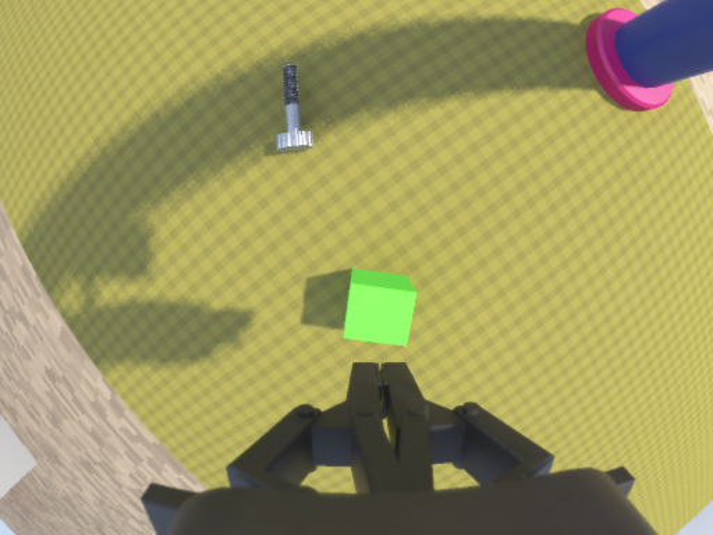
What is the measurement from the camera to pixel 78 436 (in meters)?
1.296

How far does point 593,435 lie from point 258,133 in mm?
399

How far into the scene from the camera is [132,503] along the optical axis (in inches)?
53.92

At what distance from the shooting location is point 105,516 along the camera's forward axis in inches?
55.91

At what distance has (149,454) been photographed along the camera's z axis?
1.285 m

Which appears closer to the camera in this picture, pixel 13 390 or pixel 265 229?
pixel 265 229

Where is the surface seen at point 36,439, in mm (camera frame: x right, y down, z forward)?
(-1852, 996, 1332)

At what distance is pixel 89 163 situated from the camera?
235mm

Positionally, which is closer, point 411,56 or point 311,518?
point 311,518

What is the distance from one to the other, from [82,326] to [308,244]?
231 millimetres

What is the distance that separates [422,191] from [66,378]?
1.792 meters

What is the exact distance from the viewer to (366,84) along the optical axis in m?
0.223

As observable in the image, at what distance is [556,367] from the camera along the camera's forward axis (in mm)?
260

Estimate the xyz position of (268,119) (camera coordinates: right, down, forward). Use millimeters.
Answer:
(-61, -102, 229)

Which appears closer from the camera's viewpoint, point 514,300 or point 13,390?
point 514,300

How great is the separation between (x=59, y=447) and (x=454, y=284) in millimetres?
2242

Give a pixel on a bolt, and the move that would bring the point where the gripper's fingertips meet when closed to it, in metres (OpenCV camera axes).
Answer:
(293, 116), offset (-0.048, -0.135, 0.089)

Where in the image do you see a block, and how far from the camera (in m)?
(379, 307), 0.205 m

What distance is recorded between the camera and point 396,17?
213 millimetres
